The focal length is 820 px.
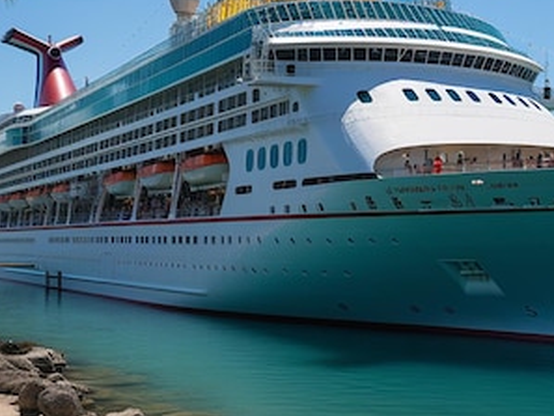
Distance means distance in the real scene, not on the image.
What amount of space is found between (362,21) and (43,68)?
48.7 metres

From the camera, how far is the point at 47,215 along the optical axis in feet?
181

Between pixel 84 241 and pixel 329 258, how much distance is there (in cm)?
2439

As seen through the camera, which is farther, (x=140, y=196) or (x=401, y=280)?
(x=140, y=196)

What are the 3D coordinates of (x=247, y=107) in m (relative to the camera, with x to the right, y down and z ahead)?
(-1.00, -3.49, 28.65)

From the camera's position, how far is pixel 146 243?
3677 centimetres

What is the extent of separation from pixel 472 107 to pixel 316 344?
8.44m

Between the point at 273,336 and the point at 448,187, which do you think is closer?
the point at 448,187

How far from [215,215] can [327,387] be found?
1331cm

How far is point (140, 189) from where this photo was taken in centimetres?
3881

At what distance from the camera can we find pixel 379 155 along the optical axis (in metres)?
22.6

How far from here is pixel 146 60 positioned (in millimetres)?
39325

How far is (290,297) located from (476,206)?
27.2 feet

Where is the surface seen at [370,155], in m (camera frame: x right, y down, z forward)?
(2.60, -1.46, 22.70)

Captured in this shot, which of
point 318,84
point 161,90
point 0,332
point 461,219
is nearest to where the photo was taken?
point 461,219

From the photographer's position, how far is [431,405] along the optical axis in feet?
52.1

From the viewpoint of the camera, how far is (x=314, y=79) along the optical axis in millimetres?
25355

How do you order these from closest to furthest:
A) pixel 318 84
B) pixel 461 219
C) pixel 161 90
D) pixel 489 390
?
pixel 489 390 → pixel 461 219 → pixel 318 84 → pixel 161 90

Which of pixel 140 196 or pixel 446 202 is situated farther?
pixel 140 196

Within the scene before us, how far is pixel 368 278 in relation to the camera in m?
23.5

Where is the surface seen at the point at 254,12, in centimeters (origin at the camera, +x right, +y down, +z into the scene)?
(-76, -692, 2927)

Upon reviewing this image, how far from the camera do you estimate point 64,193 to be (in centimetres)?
5021

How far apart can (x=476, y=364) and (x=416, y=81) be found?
943 cm
